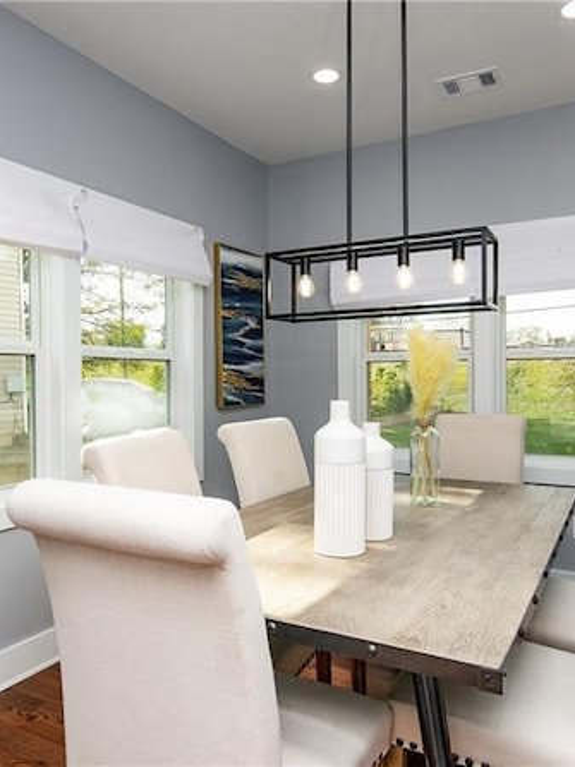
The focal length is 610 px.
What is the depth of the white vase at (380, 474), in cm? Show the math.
Edges: (375, 421), (380, 541)
Physical size: about 34.6 cm
Size in pixels = sqrt((380 - 375)^2 + (541 - 421)^2) = 120 px
Distance from the camera = focal length * physical size / size in pixels = 610 * 34.6 / 120 = 175.9 cm
